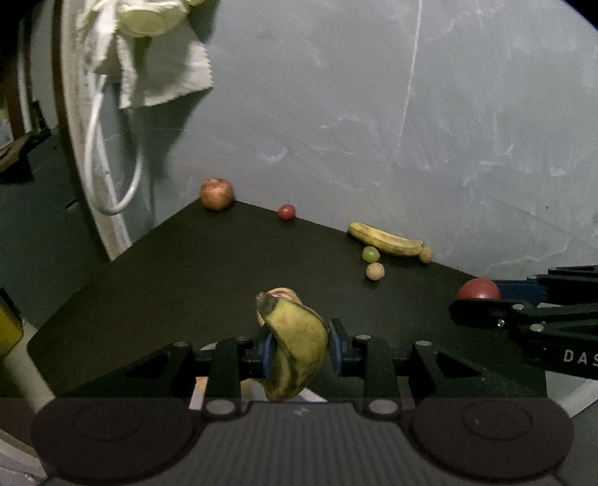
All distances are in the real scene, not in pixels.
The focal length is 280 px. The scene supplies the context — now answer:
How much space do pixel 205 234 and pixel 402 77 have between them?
395 mm

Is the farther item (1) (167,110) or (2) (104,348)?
(1) (167,110)

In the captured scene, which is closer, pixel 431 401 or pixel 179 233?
pixel 431 401

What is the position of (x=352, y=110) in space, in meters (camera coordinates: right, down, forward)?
(0.073, -0.217, 0.362)

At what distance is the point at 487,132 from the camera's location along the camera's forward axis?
0.295 metres

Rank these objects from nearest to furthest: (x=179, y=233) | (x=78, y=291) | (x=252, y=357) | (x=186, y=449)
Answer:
(x=186, y=449) → (x=252, y=357) → (x=78, y=291) → (x=179, y=233)

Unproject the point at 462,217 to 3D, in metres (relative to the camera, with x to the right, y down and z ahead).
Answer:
(0.252, -0.065, 0.384)

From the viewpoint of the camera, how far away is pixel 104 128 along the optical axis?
1.555 ft

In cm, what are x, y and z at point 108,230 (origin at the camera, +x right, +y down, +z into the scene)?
(-53.2, -7.4, 62.5)

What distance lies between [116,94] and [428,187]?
2.250ft

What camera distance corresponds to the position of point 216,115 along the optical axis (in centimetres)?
44.9

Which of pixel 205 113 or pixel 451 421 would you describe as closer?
pixel 451 421

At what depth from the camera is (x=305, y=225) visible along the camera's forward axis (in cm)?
49.6

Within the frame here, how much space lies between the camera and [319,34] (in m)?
0.304

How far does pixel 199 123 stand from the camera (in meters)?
0.473

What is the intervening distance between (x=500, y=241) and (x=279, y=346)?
0.423 m

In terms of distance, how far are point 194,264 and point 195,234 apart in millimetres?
77

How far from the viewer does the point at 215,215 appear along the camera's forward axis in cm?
50.1

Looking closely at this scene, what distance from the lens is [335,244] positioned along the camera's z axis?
460mm

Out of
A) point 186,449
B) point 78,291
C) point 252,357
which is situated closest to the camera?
point 186,449

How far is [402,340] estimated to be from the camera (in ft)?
1.051

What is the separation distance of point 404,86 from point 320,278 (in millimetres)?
301

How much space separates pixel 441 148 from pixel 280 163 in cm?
26.8
